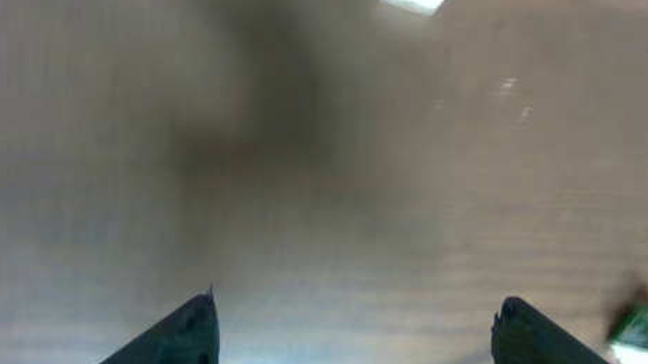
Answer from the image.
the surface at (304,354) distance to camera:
7.6 inches
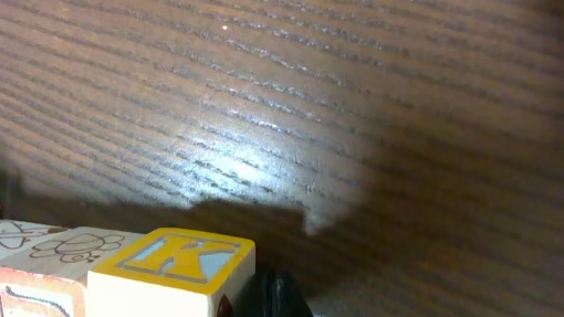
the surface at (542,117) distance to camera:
3.0 inches
